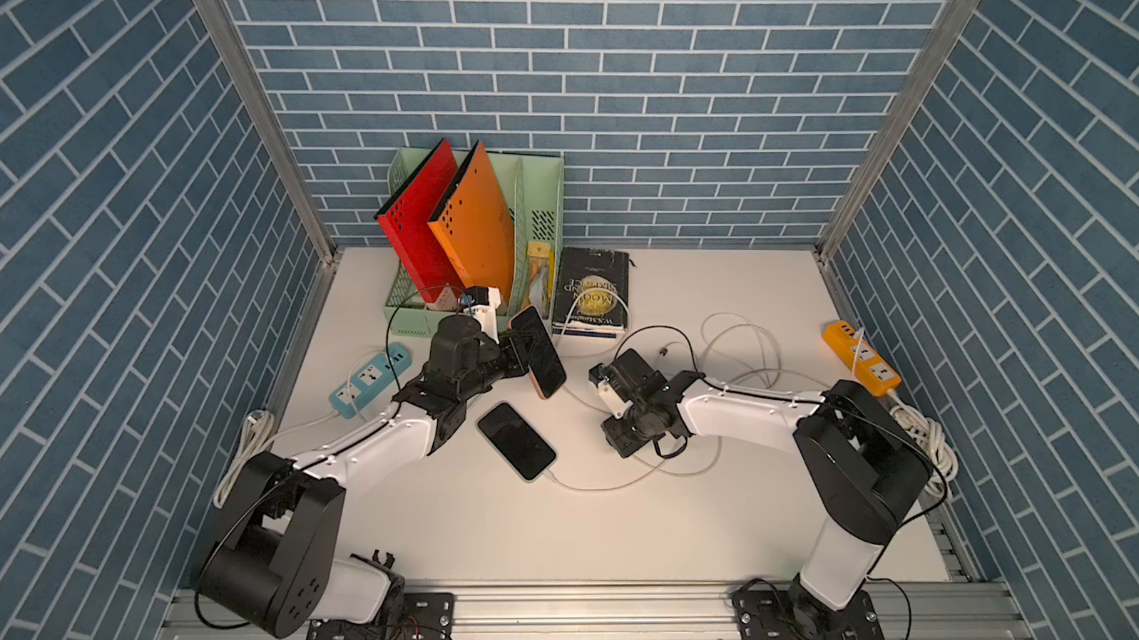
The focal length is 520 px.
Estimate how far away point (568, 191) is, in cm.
113.7
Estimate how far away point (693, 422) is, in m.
0.66
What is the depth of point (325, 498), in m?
0.44
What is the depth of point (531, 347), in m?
0.84
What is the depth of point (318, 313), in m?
1.12
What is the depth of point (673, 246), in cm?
127.9
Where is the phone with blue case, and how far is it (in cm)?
(527, 453), 91.3 cm
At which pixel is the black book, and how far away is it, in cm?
(592, 301), 110.2 cm
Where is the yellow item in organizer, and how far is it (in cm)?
(540, 291), 109.6 cm
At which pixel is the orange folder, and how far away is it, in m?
(467, 219), 0.886 m
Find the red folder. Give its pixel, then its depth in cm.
(406, 217), 88.7 cm
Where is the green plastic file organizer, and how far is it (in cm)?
(530, 188), 106.9 cm
